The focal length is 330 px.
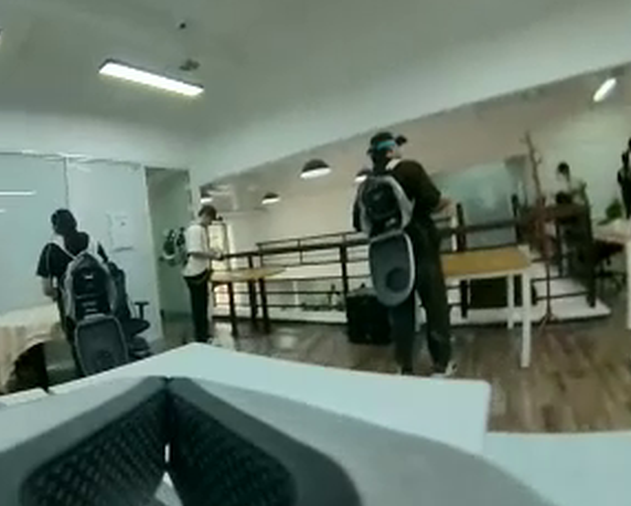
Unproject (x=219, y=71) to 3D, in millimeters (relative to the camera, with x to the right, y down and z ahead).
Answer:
(-1144, -2458, 4016)

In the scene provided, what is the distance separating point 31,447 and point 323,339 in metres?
3.650

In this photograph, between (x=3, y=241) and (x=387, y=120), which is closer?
(x=3, y=241)

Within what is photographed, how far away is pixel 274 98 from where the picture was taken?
12.867 ft

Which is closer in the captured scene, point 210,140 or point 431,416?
point 431,416

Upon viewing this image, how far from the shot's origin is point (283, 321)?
169.62 inches

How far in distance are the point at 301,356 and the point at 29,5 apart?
4.143 m

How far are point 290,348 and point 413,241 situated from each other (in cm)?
176.4

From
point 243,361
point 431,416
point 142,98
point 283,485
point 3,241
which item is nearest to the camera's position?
point 283,485

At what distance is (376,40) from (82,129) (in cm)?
343.7

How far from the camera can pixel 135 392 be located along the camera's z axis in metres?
0.087

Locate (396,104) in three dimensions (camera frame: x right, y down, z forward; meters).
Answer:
(0.909, -1.486, 3.476)

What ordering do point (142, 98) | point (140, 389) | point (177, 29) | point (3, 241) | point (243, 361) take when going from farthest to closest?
point (142, 98) → point (177, 29) → point (3, 241) → point (243, 361) → point (140, 389)

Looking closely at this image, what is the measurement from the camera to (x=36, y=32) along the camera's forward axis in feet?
6.574

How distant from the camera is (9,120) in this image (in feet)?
7.088

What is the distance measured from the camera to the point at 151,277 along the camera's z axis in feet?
12.146

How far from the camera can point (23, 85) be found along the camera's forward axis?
2.286 metres

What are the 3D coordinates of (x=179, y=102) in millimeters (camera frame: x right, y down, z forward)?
(-1797, -2152, 4161)

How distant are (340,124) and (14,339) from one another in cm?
379.0

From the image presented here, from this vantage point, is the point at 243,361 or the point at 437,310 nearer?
the point at 243,361

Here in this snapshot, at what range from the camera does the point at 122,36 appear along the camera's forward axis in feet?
8.706

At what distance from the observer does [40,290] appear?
97.26 inches

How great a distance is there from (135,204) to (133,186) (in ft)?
0.744
